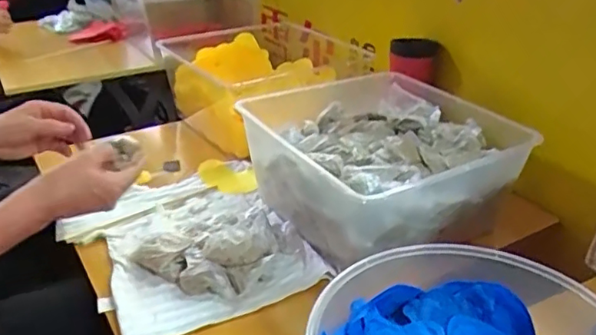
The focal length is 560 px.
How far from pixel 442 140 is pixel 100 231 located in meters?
0.479

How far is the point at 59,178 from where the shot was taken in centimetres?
60.1

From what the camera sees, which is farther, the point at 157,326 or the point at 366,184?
the point at 366,184

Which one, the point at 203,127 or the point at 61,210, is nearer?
the point at 61,210

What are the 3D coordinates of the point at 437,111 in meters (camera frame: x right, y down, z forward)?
(0.203, -0.081, 0.815)

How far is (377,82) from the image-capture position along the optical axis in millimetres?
892

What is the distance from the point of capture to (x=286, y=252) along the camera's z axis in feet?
2.300

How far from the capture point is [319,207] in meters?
0.666

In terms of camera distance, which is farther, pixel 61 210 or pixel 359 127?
pixel 359 127

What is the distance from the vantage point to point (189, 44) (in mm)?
1127

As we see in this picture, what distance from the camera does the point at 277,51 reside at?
1193 millimetres

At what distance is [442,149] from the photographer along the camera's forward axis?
765 millimetres

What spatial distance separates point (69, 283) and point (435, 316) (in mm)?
453

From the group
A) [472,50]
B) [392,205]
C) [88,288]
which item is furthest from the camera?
[472,50]

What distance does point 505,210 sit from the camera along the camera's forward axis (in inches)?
34.08

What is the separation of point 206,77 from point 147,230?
37.7cm

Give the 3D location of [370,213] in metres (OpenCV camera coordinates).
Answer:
(0.076, 0.048, 0.587)

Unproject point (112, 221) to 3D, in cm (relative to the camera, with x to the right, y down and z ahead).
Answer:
(-25.8, 7.5, 77.7)

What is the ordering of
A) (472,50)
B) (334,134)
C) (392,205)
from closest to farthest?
(392,205), (334,134), (472,50)

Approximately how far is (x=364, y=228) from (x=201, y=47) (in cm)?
64.1

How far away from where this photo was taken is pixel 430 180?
599 mm

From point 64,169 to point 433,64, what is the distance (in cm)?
59.3

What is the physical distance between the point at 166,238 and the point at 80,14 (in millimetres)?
1217
